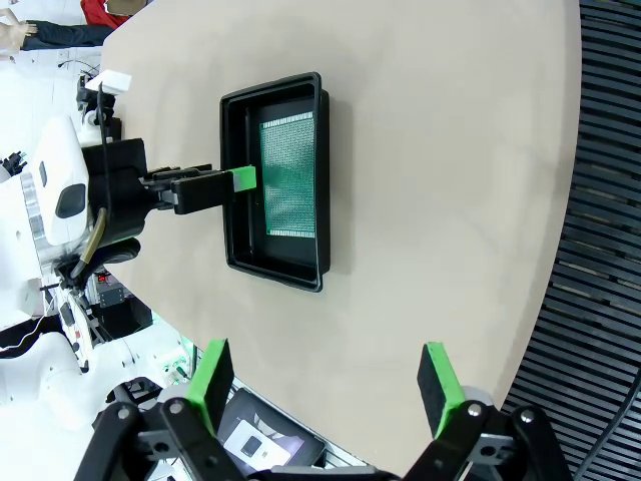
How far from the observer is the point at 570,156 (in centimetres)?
19.3

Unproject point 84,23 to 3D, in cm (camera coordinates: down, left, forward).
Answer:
(-211.6, 221.3, 233.1)

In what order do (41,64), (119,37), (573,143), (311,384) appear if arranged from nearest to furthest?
(573,143), (311,384), (119,37), (41,64)

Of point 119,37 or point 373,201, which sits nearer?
point 373,201

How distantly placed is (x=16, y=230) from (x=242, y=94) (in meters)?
0.245

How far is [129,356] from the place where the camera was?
0.767 meters

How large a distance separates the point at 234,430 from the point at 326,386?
0.409m

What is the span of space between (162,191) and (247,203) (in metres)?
0.124

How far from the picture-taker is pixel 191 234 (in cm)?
49.7

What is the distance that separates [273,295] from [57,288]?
2477mm

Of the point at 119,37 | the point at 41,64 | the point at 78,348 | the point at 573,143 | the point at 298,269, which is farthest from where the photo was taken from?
the point at 41,64

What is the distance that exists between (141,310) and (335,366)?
2.402 meters

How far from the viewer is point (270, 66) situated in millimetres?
344

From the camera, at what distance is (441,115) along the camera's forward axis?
248 millimetres

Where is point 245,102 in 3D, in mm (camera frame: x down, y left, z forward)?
(-155, 79, 351)

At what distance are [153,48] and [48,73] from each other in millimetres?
3052

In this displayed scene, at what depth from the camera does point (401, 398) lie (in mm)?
316

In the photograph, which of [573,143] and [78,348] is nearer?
[573,143]

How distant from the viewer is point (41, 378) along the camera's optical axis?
0.601 meters

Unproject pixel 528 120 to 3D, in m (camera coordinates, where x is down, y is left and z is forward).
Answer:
(-0.089, -0.144, 0.207)

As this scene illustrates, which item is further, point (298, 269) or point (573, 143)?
point (298, 269)

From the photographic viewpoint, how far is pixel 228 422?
0.683 metres

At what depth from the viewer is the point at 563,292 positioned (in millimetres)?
194
